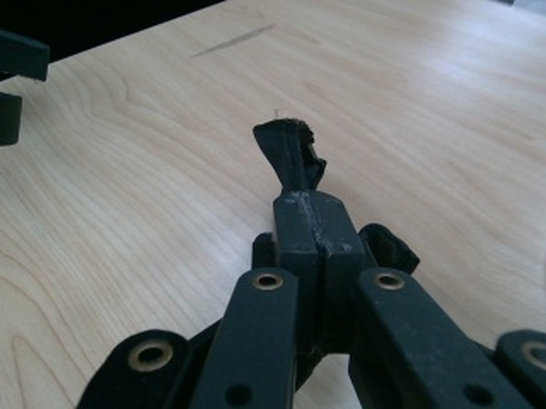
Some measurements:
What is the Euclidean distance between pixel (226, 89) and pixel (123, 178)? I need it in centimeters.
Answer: 10.2 centimetres
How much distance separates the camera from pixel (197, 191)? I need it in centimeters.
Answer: 20.4 centimetres
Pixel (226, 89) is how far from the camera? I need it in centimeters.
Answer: 26.7 centimetres
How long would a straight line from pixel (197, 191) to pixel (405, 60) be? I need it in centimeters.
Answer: 20.1 centimetres
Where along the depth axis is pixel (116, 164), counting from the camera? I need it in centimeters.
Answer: 21.9 centimetres
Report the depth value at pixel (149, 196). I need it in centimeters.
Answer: 20.2 centimetres
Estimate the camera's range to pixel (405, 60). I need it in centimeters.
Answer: 29.1 centimetres
